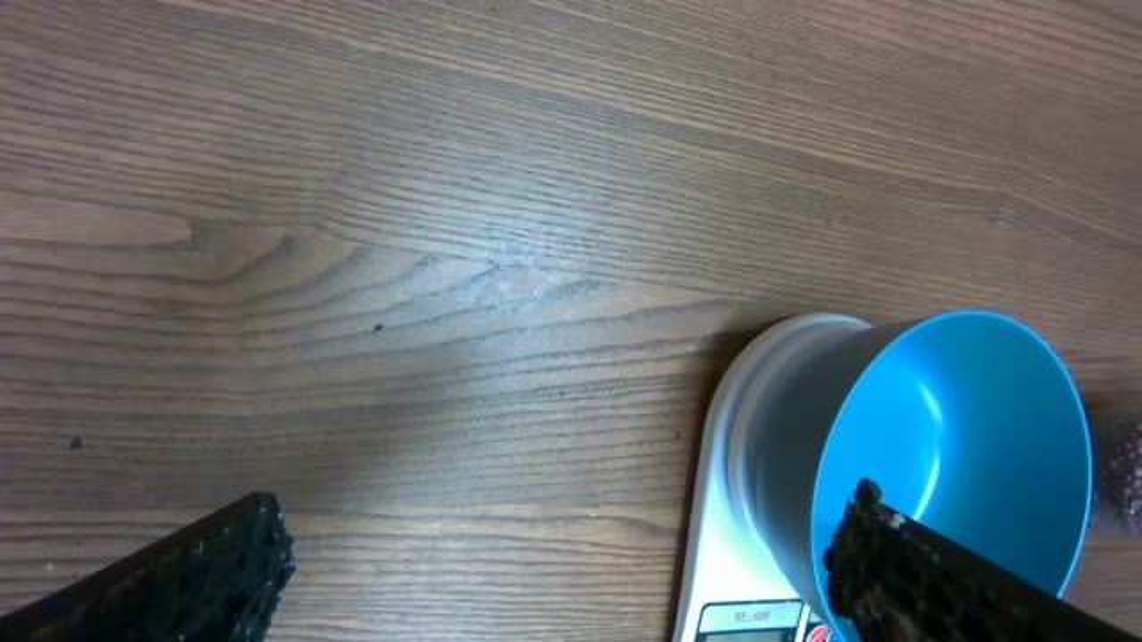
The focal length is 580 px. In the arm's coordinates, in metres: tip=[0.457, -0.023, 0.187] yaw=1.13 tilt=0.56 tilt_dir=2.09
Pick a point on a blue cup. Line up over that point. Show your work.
Blue cup: pixel (934, 403)
Where the gripper would land: (434, 391)
Gap right in the image ≈ 0.265 m
Gap up in the image ≈ -0.010 m
Image right, in the arm's axes = (cos(yaw), sin(yaw)) = (cos(1.13), sin(1.13)) = (0.427, 0.904)
Image up, in the arm's axes = (-sin(yaw), cos(yaw)) = (-0.904, 0.427)
Move = gap right × image right + gap up × image up = 0.265 × (0.427, 0.904) + (-0.010) × (-0.904, 0.427) = (0.122, 0.235) m
Target = tip + move = (0.457, -0.023) + (0.122, 0.235) = (0.579, 0.212) m
Distance to move = √(0.122² + 0.235²) = 0.265 m
Lined up already (within 0.02 m)? 0.265 ≥ 0.02, so no
